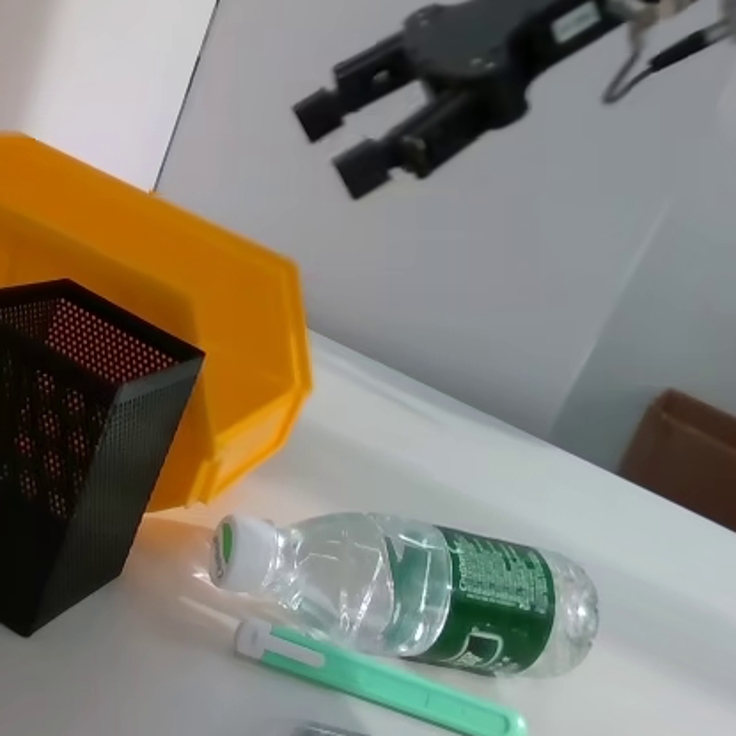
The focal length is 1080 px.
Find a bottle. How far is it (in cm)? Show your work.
Pixel: (382, 584)
Opposite edges: (211, 554), (596, 622)
Apparent size = sqrt((596 - 211)^2 + (622 - 554)^2) = 391 px
Real size: about 17.9 cm
Depth = focal length * real size / apparent size = 1080 * 17.9 / 391 = 49.4 cm
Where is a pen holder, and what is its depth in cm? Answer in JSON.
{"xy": [59, 392], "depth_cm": 37.1}
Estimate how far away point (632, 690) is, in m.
0.542
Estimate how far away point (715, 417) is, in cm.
276.3
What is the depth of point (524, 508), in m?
0.716
